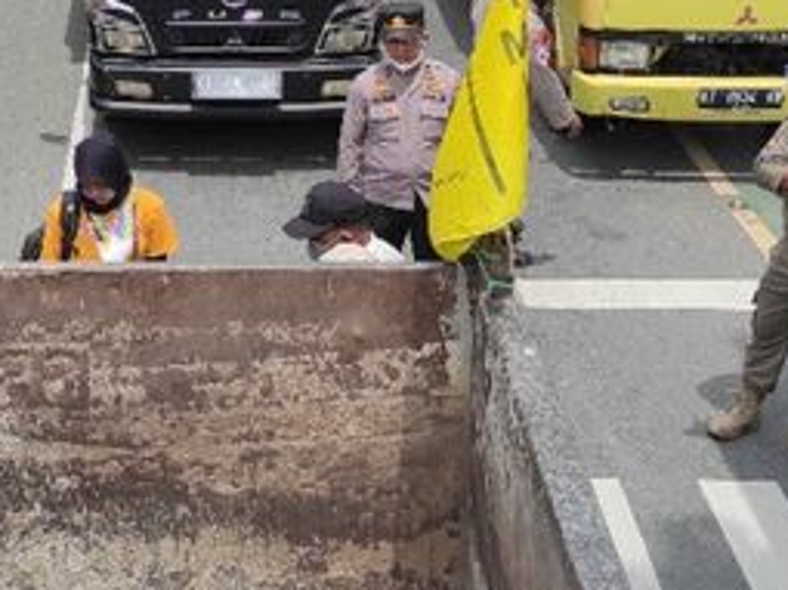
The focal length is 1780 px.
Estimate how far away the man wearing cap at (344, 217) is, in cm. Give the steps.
Edges: (283, 228), (406, 259)
Real size ≈ 42.1 cm
Apparent size = √((406 − 283)² + (259 − 228)²) = 127 px
Depth = focal length × real size ÷ apparent size = 1780 × 42.1 ÷ 127 = 590.1 cm
